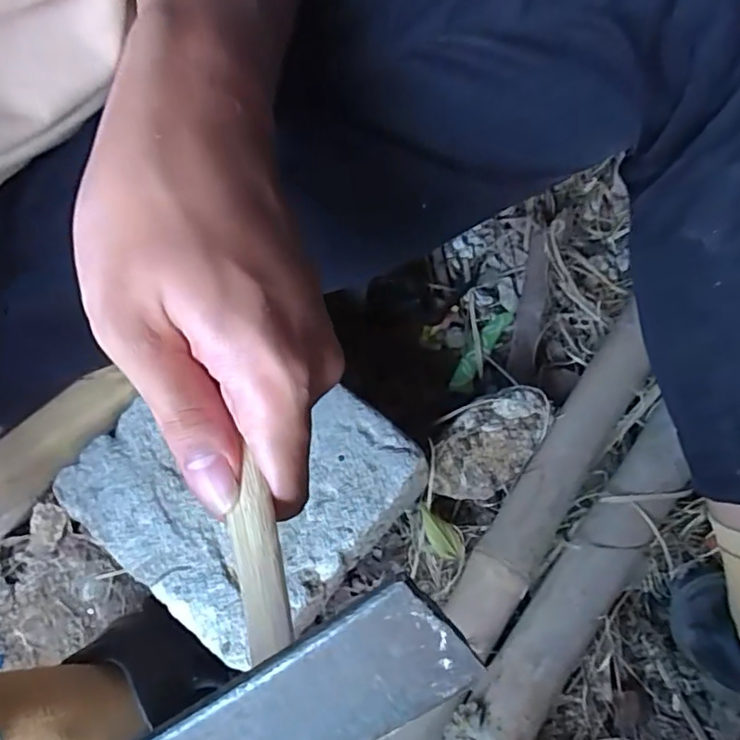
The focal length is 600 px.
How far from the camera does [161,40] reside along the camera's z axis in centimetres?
18.9

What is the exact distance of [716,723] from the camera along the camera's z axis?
1.384ft

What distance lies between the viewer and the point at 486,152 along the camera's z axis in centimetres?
29.6

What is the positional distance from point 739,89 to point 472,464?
0.290m

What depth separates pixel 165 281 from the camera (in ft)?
0.551

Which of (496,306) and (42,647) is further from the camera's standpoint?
(496,306)

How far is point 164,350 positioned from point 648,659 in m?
0.466

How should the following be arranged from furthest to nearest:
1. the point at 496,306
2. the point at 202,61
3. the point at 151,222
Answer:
the point at 496,306 → the point at 202,61 → the point at 151,222

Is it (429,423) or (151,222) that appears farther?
(429,423)

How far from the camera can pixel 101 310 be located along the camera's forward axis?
175 millimetres

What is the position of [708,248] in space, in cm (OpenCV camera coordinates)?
(17.0, -5.8, 30.4)

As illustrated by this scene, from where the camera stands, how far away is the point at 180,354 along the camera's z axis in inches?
7.10

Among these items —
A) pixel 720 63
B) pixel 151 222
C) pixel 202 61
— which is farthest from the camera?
pixel 720 63

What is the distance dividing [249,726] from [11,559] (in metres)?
0.462

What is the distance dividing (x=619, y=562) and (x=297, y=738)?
379mm

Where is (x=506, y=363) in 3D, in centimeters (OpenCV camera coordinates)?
(12.3, -0.2, 53.4)

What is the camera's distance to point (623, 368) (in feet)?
1.651

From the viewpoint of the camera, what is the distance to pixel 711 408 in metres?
0.343

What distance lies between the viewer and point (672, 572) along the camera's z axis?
46.5 cm

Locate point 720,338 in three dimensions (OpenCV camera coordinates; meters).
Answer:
(0.186, -0.014, 0.314)

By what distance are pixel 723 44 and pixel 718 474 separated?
0.229m

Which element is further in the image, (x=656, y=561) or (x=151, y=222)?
(x=656, y=561)

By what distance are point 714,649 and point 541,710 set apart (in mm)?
132
